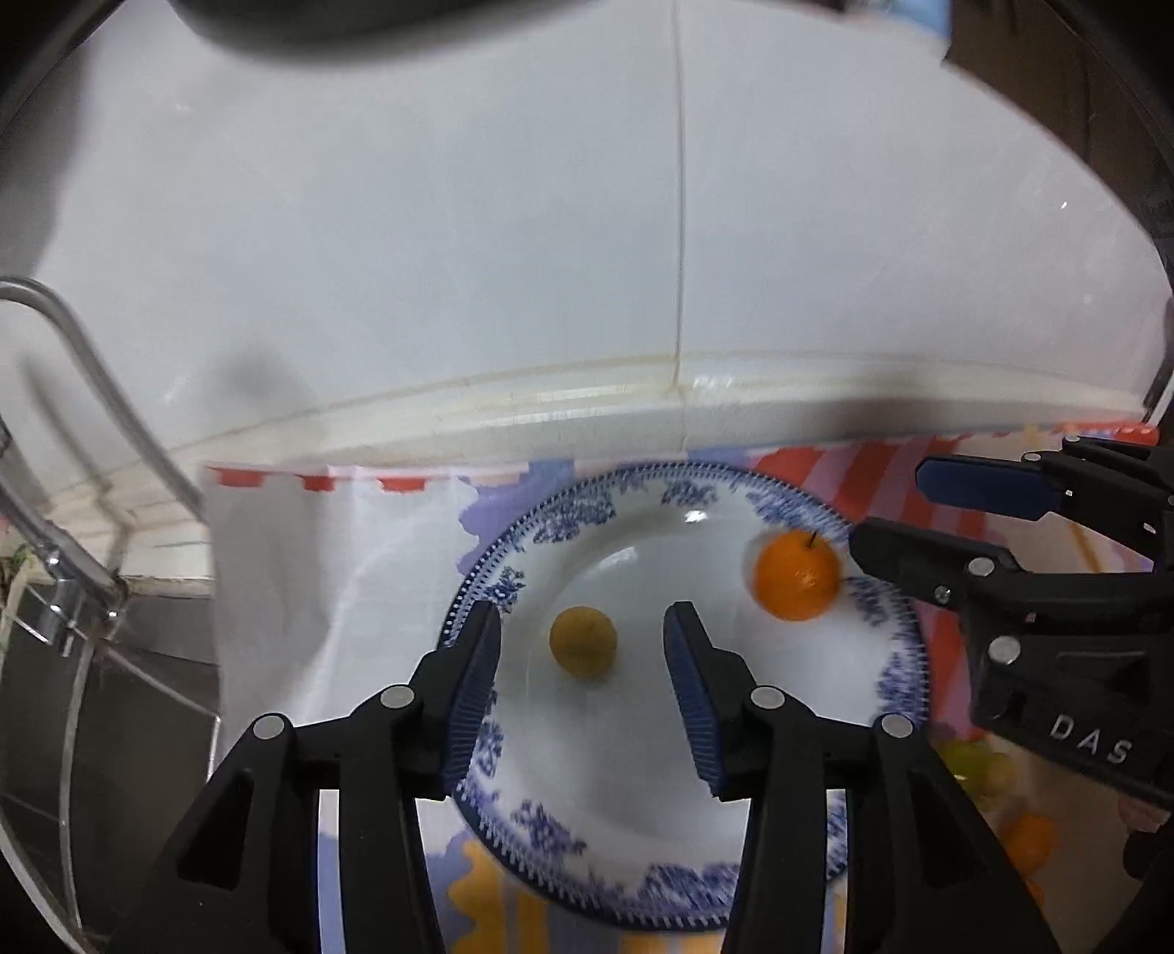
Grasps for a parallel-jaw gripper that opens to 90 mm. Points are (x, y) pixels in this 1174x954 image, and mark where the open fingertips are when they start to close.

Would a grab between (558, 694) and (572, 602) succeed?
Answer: Yes

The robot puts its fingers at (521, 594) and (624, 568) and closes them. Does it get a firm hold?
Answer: No

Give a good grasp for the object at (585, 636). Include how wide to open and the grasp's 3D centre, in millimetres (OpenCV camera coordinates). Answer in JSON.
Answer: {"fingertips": [[527, 657], [641, 638]], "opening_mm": 48, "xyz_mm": [1, 62, 180]}

